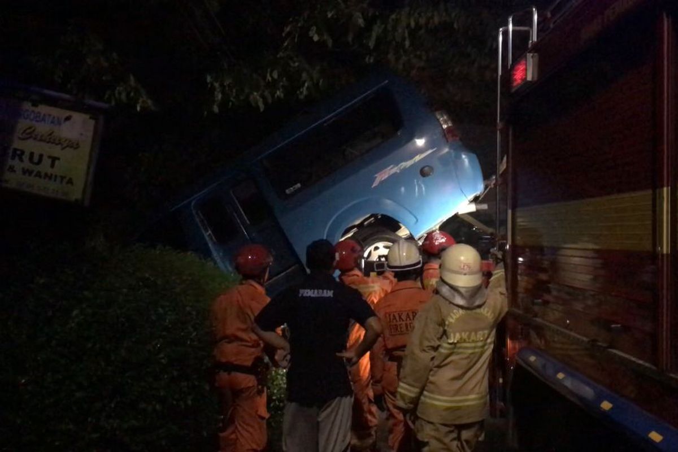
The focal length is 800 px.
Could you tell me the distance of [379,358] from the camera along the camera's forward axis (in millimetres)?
6238

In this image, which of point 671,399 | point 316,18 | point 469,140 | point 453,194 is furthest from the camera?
point 469,140

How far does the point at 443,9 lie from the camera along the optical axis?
387 inches

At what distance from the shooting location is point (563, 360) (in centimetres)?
412

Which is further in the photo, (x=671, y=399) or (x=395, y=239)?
(x=395, y=239)

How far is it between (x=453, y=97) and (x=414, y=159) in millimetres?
1437

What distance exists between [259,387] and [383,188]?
518 cm

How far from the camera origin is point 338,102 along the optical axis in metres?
11.1

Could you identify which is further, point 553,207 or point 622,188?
point 553,207

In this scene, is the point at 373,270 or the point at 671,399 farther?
the point at 373,270

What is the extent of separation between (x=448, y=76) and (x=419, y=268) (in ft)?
18.6

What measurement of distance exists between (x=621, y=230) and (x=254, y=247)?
128 inches

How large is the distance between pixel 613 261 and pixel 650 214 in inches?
15.8

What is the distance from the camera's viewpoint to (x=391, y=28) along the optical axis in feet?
31.6

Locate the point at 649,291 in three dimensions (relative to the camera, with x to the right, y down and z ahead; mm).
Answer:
(1189, 252, 3059)

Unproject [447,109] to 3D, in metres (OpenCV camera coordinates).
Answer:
(1.65, -1.78, 12.21)

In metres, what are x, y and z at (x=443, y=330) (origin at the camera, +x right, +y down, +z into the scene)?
(0.57, 0.57, 4.37)

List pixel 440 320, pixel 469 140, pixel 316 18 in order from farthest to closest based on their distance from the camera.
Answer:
pixel 469 140 → pixel 316 18 → pixel 440 320

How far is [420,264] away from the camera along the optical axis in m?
6.15

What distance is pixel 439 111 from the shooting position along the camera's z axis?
11.0 metres

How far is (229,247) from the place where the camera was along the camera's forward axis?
36.8 ft

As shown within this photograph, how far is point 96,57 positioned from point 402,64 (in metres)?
4.57

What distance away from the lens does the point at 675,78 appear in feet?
9.68
